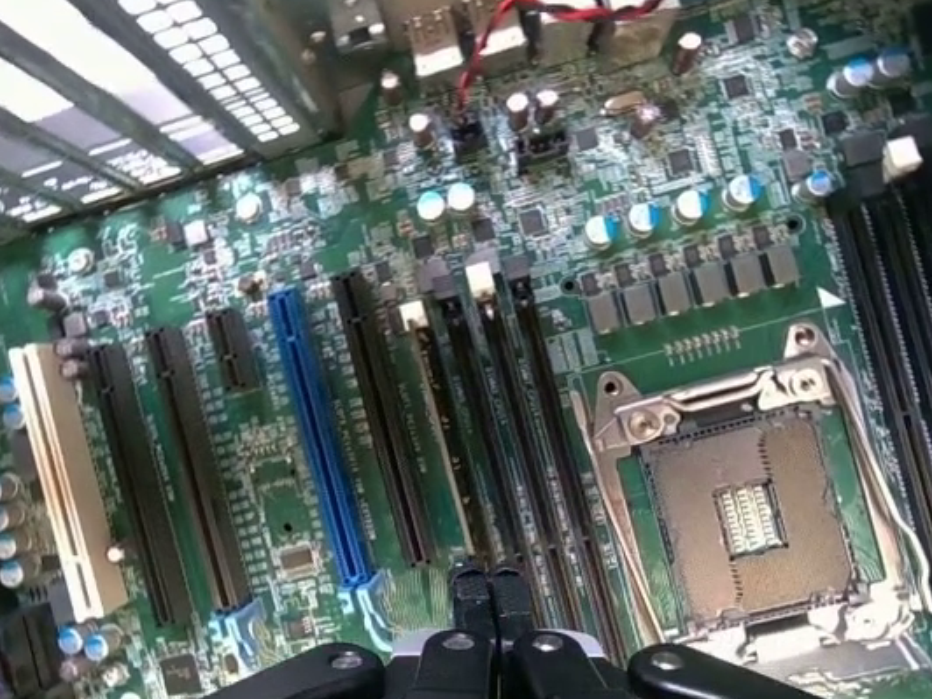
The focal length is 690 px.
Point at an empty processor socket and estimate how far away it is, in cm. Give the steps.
Location: (741, 503)
Edges: (723, 426), (775, 615)
Apparent size = √((775 − 723)² + (615 − 426)²) = 196 px
Physical size ≈ 5.7 cm
Distance from the camera = focal length × physical size / apparent size = 690 × 5.7 / 196 = 20.1 cm
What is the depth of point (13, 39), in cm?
13.1
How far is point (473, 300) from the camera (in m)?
0.206
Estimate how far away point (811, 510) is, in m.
0.197
